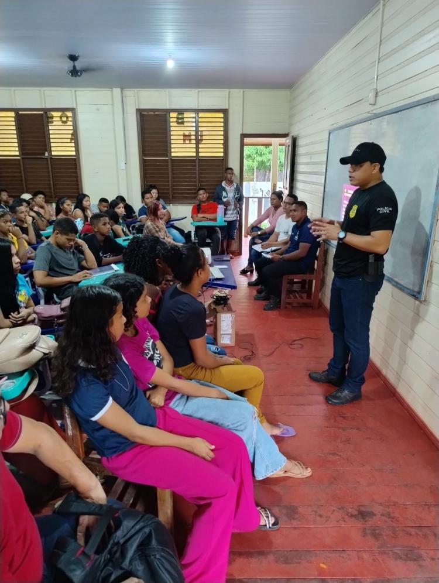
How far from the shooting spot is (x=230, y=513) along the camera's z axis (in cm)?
134

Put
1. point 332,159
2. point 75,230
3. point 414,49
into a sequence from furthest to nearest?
point 332,159 > point 75,230 > point 414,49

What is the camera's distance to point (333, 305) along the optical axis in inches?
100

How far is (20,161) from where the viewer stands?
652cm

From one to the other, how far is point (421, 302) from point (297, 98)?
454 cm

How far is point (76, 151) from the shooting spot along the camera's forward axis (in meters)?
6.48

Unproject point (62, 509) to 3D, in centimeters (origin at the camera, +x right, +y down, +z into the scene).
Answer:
(-47, 65, 111)

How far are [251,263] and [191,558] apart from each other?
464 centimetres

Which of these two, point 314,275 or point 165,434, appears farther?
point 314,275

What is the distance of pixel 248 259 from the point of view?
19.4 feet

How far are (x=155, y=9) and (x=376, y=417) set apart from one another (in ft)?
11.4

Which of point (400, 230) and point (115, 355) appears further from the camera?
point (400, 230)

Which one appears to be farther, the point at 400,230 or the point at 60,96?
the point at 60,96

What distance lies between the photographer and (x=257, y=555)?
4.98 ft

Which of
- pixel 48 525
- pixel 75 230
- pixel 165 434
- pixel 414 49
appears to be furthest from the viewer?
pixel 75 230

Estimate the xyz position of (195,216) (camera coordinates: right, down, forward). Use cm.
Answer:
(-39, -125, 615)

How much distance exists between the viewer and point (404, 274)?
97.6 inches

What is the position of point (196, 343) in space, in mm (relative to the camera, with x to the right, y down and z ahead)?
(-113, 259, 1849)

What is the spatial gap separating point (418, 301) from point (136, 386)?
6.03 ft

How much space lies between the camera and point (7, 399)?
1354 mm

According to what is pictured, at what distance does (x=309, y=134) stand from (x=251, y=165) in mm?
3957

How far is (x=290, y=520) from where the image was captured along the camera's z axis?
1678mm

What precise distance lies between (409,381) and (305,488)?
1092 millimetres
